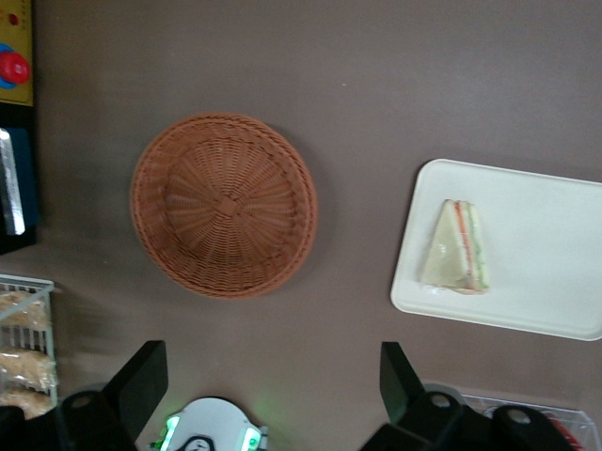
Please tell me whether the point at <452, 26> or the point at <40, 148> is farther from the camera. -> point at <40, 148>
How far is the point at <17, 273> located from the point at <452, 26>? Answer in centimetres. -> 85
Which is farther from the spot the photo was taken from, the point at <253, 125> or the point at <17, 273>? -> point at <17, 273>
